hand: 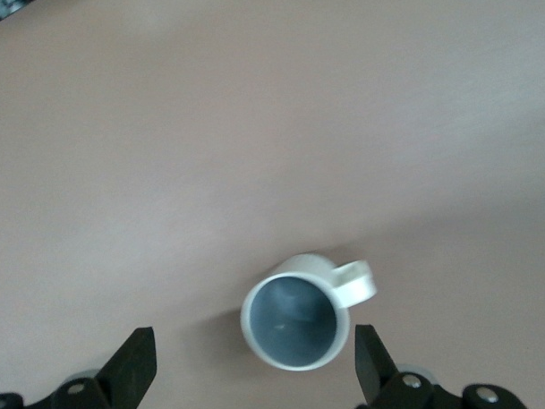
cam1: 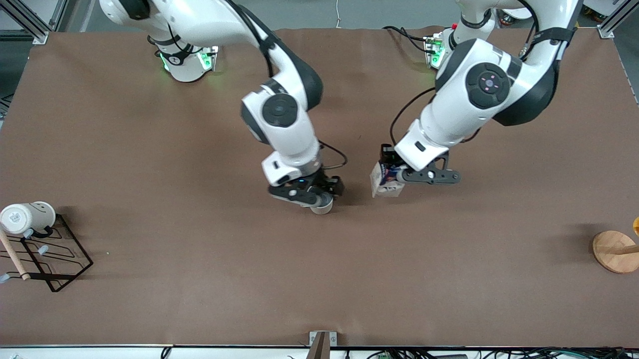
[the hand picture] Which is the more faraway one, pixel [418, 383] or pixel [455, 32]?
Pixel [455, 32].
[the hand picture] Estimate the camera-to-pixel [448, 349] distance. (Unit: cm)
Approx. 34.7 cm.
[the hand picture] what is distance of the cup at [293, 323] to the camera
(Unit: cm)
Approx. 32.8 cm.
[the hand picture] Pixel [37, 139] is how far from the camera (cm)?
Approx. 42.3 cm.
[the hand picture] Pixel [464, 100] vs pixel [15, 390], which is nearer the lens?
Pixel [464, 100].
